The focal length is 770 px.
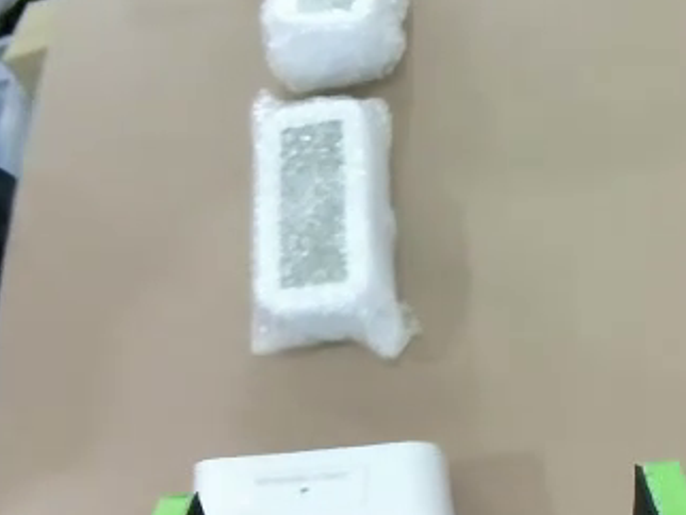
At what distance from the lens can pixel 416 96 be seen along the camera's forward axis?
0.540m

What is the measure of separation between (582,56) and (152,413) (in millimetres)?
387

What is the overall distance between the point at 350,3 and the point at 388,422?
274 millimetres

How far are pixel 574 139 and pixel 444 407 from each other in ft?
0.653

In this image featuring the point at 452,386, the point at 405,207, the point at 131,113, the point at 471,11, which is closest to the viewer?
the point at 452,386

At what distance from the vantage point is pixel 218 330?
1.668 ft

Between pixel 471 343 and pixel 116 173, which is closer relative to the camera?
pixel 471 343

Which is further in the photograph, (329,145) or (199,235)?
(199,235)

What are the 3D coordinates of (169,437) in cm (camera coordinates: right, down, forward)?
(-11.5, 11.6, 48.9)

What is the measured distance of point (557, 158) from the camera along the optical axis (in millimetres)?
496

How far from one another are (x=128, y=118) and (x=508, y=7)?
30.7cm

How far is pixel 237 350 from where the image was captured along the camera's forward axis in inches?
19.71

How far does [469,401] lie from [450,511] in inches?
3.20

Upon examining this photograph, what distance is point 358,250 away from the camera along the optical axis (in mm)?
445

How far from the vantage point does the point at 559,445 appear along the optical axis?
1.403 ft

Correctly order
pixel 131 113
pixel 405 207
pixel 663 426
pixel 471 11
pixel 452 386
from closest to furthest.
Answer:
1. pixel 663 426
2. pixel 452 386
3. pixel 405 207
4. pixel 471 11
5. pixel 131 113

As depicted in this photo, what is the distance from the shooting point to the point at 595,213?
0.476 m

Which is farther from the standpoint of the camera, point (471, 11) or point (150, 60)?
point (150, 60)

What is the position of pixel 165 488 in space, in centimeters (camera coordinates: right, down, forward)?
(-11.6, 14.7, 47.6)

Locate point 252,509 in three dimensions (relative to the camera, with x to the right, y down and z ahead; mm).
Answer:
(-48, 129, 383)

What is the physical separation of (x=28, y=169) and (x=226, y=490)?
35.3 centimetres

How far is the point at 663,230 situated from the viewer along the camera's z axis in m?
0.460

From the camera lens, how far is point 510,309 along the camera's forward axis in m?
0.466
